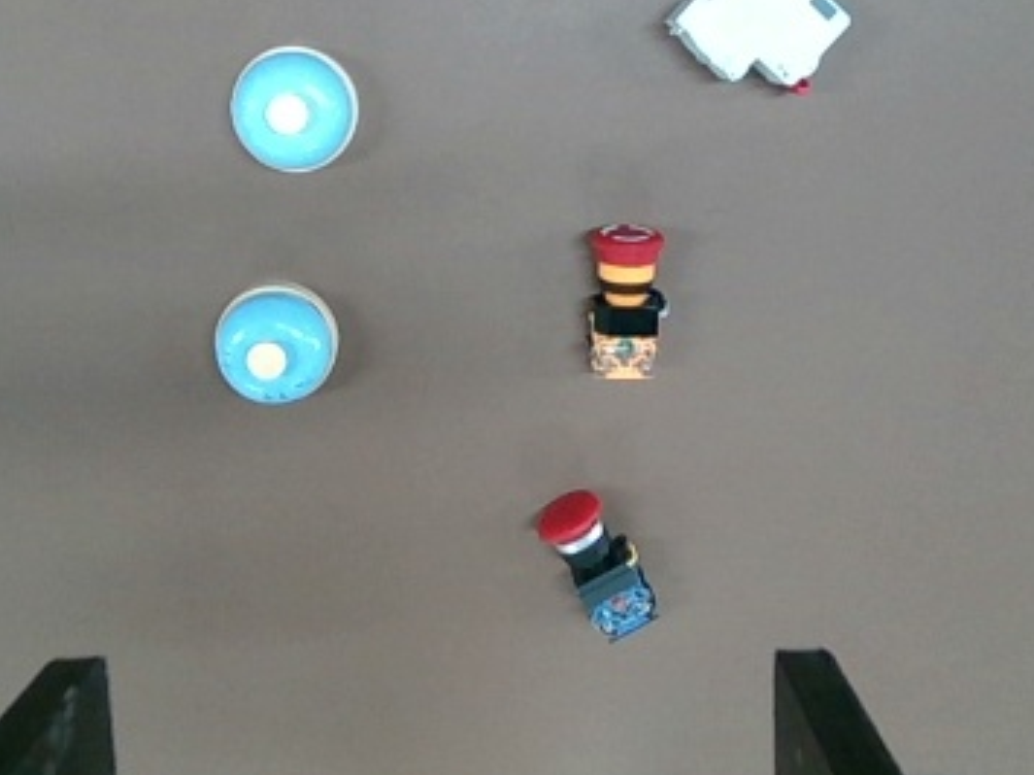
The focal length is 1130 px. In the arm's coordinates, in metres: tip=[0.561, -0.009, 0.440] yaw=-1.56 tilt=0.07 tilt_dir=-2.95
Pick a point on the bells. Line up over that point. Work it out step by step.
Bells: at (272, 348)
Spot straight below the gripper: (476, 219)
Offset right in the picture: about -0.104 m
Offset up in the picture: about -0.059 m
Picture right, in the arm's axes = (cos(yaw), sin(yaw)) = (cos(-1.56), sin(-1.56)) = (0.011, -1.000)
Picture up, in the arm's axes = (-sin(yaw), cos(yaw)) = (1.000, 0.011)
Move = offset right * picture right + offset up * picture up = -0.104 * (0.011, -1.000) + (-0.059) * (1.000, 0.011) = (-0.060, 0.103) m
Target = tip + move = (0.561, -0.009) + (-0.060, 0.103) = (0.501, 0.094) m
Distance to move = sqrt((-0.060)^2 + 0.103^2) = 0.119 m
Lined up before the move (within 0.02 m)? 0.119 >= 0.02, so no
